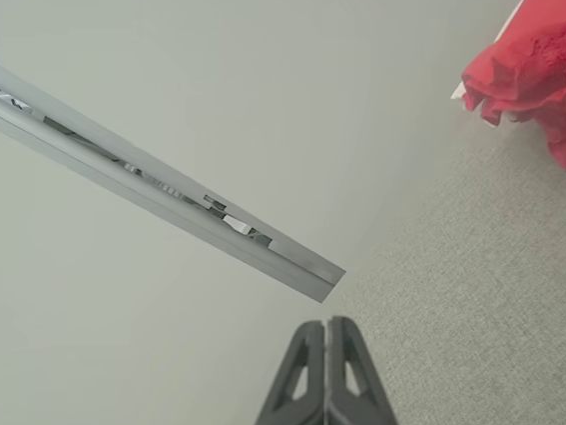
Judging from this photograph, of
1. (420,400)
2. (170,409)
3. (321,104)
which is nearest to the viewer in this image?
(420,400)

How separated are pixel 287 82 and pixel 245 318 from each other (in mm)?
374

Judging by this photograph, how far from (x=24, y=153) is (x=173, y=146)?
20.7 centimetres

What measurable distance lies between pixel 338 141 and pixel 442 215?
39.2 centimetres

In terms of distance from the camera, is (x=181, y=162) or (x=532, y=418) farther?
(x=181, y=162)

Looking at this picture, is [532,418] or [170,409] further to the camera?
[170,409]

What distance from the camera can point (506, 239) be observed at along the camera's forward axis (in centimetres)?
25.7

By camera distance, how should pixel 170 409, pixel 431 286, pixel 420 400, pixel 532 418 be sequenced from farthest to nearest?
pixel 170 409, pixel 431 286, pixel 420 400, pixel 532 418

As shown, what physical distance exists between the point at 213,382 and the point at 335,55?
1.860ft

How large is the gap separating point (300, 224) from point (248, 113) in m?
0.178

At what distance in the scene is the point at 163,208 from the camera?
76.0 centimetres

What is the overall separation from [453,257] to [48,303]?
70.5 centimetres

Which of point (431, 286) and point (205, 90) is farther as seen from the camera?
point (205, 90)

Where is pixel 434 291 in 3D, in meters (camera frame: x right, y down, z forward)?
(0.093, 0.048, 0.291)

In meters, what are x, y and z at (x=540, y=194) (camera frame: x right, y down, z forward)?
(0.137, -0.010, 0.255)

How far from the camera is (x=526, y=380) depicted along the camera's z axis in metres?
0.192

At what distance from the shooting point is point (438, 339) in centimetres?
25.9

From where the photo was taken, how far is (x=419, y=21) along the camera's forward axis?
2.169ft

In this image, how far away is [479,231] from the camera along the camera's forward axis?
0.285 metres

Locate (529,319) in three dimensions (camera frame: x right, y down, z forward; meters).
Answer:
(0.111, 0.047, 0.209)

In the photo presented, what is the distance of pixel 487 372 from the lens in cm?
21.4

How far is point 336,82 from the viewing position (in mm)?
691

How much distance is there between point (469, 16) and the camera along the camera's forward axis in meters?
0.655
